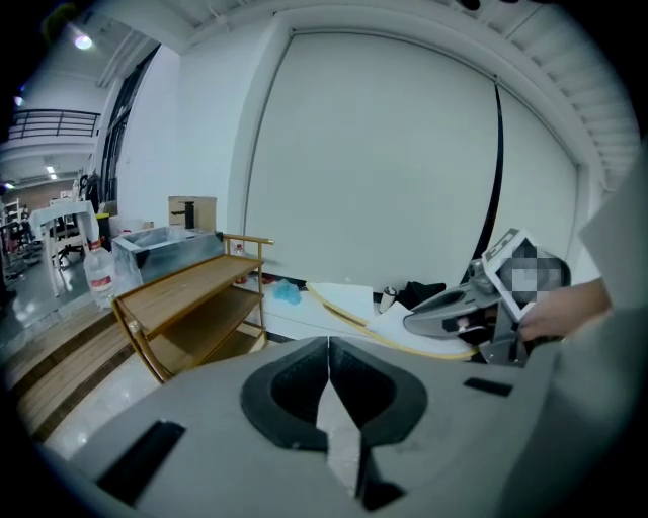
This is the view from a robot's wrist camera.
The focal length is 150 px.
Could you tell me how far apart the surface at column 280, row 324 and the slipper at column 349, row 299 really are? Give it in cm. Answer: 96.4 cm
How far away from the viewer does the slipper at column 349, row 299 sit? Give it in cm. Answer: 24.8 cm
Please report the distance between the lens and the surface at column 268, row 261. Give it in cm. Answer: 108.5 cm
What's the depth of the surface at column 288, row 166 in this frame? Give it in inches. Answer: 34.6 in
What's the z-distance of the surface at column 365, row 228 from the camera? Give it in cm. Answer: 93.6 cm
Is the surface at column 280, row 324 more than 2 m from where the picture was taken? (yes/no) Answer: No
